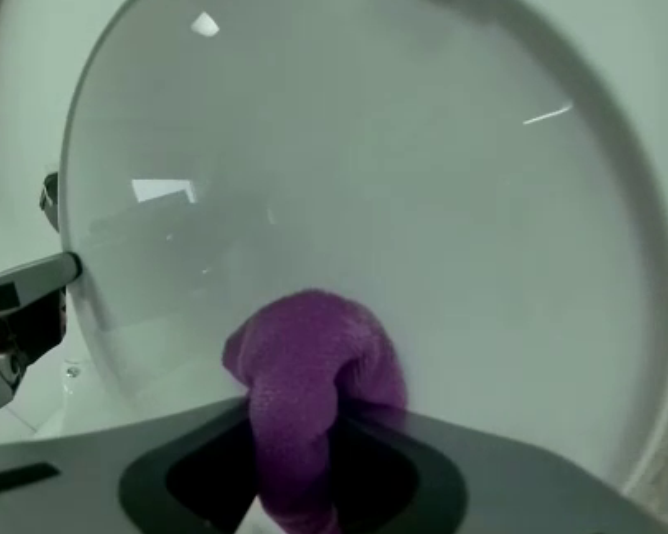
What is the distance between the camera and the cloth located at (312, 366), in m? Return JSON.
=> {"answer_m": 0.078}
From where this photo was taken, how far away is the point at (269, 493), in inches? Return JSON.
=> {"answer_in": 3.0}
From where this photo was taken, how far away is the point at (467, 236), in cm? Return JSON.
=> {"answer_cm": 8.7}
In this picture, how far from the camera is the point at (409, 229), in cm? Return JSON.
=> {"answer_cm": 9.5}
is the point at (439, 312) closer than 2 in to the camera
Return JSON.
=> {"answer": false}
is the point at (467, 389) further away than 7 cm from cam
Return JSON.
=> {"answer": true}
